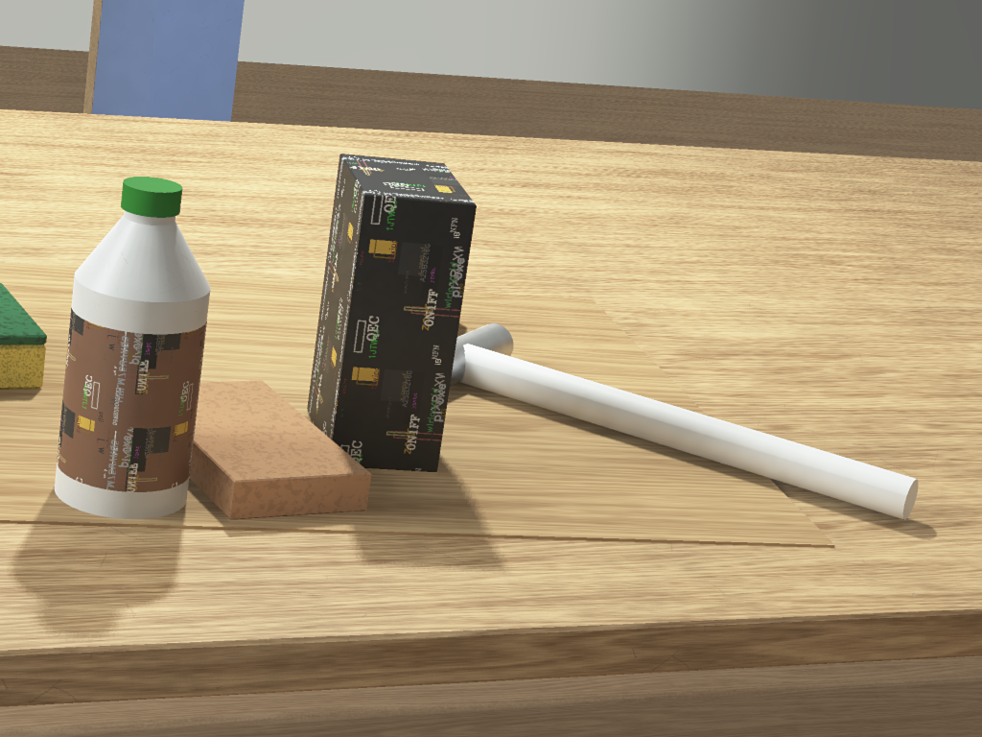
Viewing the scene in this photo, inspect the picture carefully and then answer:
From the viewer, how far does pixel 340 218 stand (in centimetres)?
131.1

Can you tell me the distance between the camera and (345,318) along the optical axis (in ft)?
4.18

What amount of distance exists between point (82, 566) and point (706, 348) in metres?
0.62

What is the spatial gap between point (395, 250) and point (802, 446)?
0.929ft

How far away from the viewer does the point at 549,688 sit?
2741 millimetres

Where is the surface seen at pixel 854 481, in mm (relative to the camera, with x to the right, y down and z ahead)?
(213, 66, 1346)

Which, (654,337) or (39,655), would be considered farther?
(654,337)

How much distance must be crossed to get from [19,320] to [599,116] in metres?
4.77

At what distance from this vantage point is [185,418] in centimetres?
118.2

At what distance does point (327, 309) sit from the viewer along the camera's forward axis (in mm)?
1333

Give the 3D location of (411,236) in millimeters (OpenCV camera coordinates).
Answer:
(-43, -72, 1259)

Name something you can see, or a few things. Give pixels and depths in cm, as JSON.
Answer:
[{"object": "bottle", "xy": [133, 363], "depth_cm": 115.4}, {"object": "box", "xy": [268, 457], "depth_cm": 123.1}]

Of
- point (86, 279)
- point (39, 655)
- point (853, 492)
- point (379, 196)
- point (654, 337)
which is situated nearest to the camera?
point (39, 655)

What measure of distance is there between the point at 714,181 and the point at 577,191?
178 mm

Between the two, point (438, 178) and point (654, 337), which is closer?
point (438, 178)

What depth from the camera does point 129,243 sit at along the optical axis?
1.15 meters

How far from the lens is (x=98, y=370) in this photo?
1.16 m

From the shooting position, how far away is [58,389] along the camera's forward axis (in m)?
1.35
